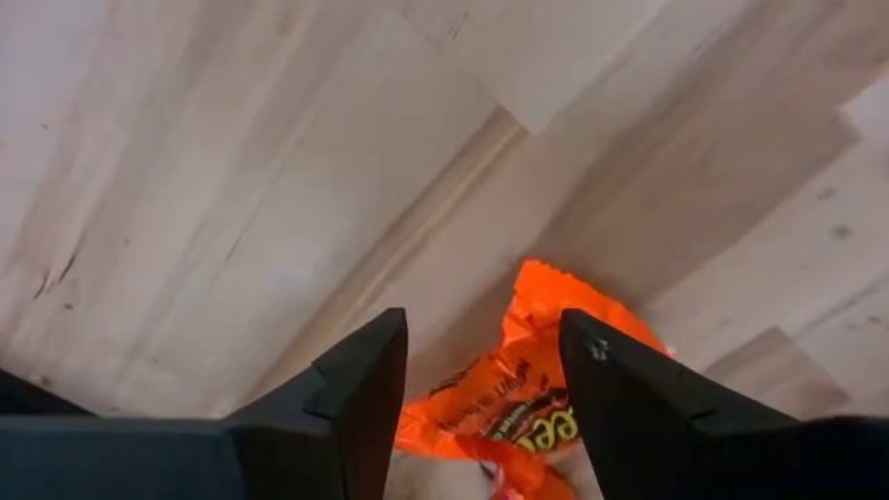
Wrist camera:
- State the gripper-frame displacement from the fingertips to the orange-wrapped candy located at (495, 415).
- Right 0.3 cm, down 2.8 cm, forward 0.4 cm.
